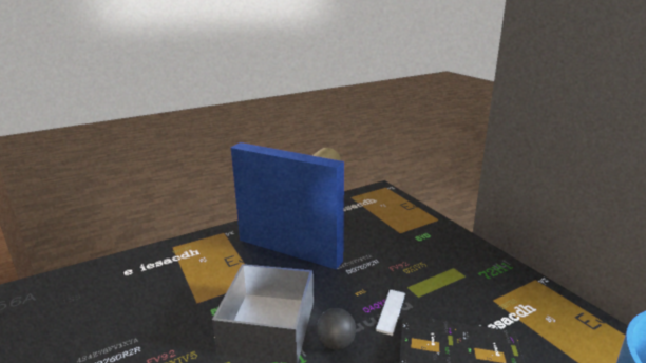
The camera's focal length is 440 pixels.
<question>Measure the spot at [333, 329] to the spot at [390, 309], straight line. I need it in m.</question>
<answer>0.094</answer>
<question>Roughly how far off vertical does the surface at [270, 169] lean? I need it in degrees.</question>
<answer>0</answer>
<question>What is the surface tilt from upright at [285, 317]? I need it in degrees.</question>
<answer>90</answer>
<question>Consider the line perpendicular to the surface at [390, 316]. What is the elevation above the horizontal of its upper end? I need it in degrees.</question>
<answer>90</answer>
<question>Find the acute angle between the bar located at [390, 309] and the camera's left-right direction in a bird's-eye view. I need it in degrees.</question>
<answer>69</answer>
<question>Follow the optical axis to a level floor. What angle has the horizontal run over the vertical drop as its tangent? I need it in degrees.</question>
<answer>65</answer>
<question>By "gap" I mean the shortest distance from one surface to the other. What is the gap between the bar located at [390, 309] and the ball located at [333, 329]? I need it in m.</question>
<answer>0.030</answer>
